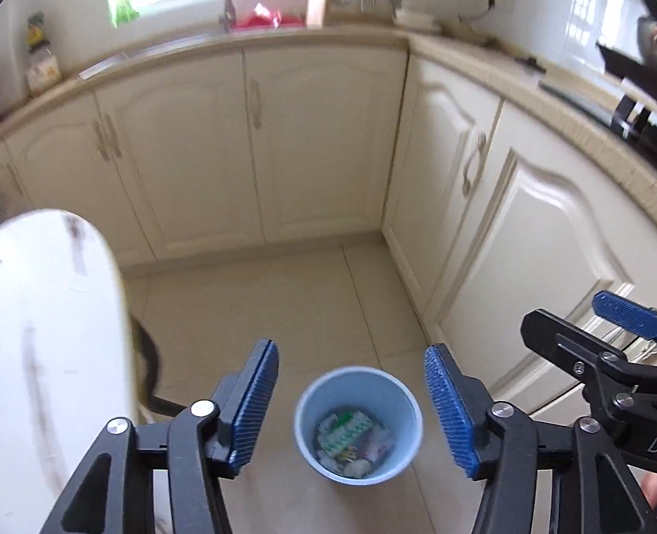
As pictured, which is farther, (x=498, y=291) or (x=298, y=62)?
(x=298, y=62)

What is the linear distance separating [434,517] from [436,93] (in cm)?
101.5

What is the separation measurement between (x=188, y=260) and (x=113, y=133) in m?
0.512

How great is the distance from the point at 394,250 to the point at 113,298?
95.7 centimetres

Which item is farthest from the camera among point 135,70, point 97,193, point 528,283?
point 97,193

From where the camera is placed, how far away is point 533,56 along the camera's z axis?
71.8 centimetres

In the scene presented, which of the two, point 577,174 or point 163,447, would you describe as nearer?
point 163,447

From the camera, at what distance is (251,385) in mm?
87

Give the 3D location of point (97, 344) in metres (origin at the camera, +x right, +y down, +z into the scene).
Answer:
(-0.140, 0.046, 0.145)

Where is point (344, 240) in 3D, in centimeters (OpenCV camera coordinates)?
(5.6, -9.2, 109.5)

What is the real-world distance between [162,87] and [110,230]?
1.612ft

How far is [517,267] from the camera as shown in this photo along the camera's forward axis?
0.465 meters

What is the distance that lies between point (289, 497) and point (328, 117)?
95.3cm

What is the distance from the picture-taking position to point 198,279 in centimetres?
104.1

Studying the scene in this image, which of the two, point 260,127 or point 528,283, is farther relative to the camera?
point 260,127

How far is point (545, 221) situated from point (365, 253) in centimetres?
78.2

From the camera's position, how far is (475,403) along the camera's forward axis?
7.4 cm

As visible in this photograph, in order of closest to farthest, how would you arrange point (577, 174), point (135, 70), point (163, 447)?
point (163, 447) → point (577, 174) → point (135, 70)

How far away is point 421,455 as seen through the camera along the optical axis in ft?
2.186

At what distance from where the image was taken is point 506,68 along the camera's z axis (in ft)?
1.377

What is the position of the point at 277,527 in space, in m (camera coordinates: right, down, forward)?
(-0.133, 0.617, 0.543)

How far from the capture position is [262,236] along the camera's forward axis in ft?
3.239

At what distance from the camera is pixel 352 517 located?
567 millimetres
